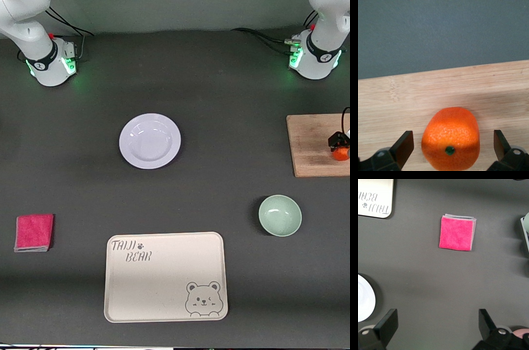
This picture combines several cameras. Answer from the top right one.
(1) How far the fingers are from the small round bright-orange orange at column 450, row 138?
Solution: 3.3 centimetres
